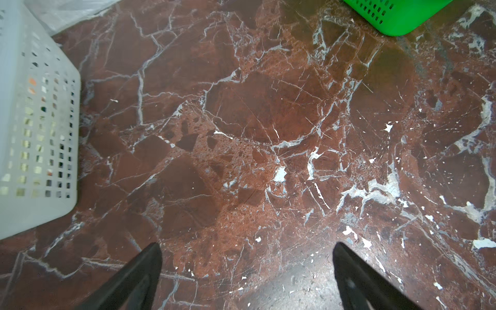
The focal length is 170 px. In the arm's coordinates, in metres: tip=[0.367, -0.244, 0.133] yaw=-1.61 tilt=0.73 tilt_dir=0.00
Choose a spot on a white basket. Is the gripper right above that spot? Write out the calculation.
White basket: pixel (40, 79)
Spot straight below the gripper: (249, 227)
Error right in the image ~ -0.221 m
Error up in the image ~ 0.146 m
Image right, in the arm's axes = (cos(yaw), sin(yaw)) = (cos(-1.61), sin(-1.61)) = (-0.039, -0.999)
Image up, in the arm's axes = (-sin(yaw), cos(yaw)) = (0.999, -0.039)
Move = error right * image right + error up * image up = -0.221 * (-0.039, -0.999) + 0.146 * (0.999, -0.039) = (0.154, 0.215) m
Goal = tip + move = (0.367, -0.244) + (0.154, 0.215) = (0.521, -0.029) m
Distance to move = sqrt(0.154**2 + 0.215**2) = 0.264 m
Lined up (within 0.02 m)? 0.264 >= 0.02, so no
